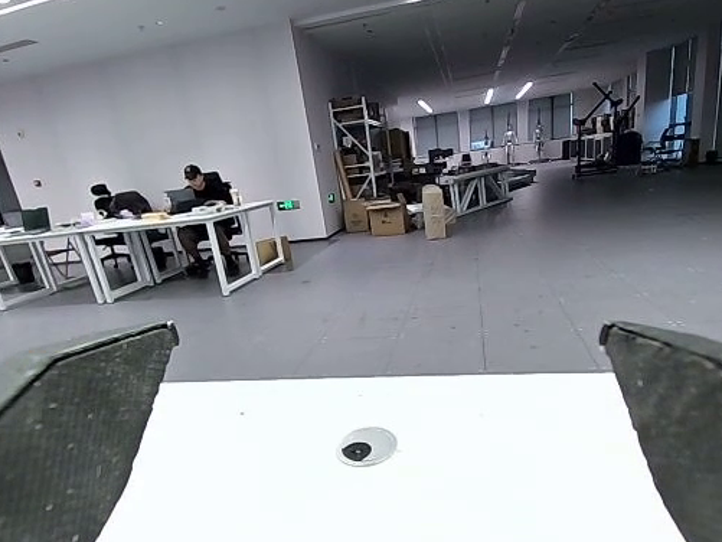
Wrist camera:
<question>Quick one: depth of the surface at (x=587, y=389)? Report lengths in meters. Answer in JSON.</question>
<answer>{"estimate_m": 0.424}</answer>
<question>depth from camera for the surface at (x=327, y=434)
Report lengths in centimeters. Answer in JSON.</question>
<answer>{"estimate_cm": 42.5}</answer>
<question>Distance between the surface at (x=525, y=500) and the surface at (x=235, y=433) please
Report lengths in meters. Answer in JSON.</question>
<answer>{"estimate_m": 0.294}</answer>
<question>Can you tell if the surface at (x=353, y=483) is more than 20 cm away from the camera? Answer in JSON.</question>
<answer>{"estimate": true}</answer>
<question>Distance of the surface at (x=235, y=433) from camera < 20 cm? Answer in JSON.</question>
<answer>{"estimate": false}</answer>
